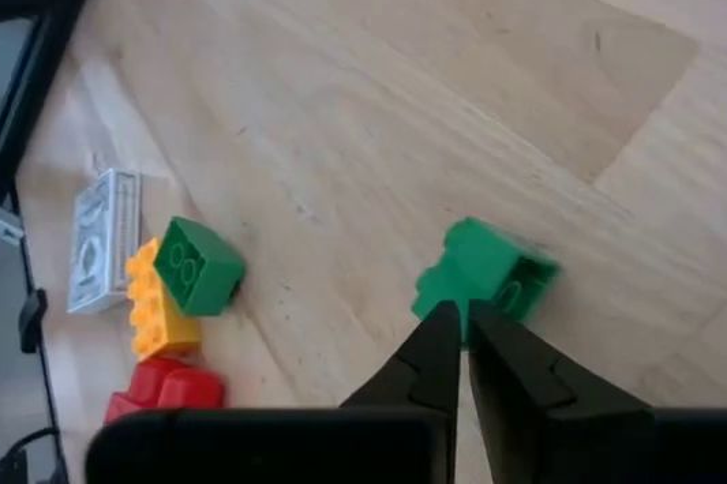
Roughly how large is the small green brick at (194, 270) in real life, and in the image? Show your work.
Physical size: about 3.9 cm
Edges: (176, 303), (215, 233)
Size in the image = sqrt((215 - 176)^2 + (303 - 233)^2) = 80 px
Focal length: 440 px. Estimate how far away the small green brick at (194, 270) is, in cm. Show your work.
Depth = focal length * physical size / size in the image = 440 * 3.9 / 80 = 21.4 cm
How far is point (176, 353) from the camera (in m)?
0.237
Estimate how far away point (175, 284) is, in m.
0.223
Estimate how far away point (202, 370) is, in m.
0.235
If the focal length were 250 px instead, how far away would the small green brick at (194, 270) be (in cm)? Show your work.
Depth = focal length * physical size / size in the image = 250 * 3.9 / 80 = 12.2 cm
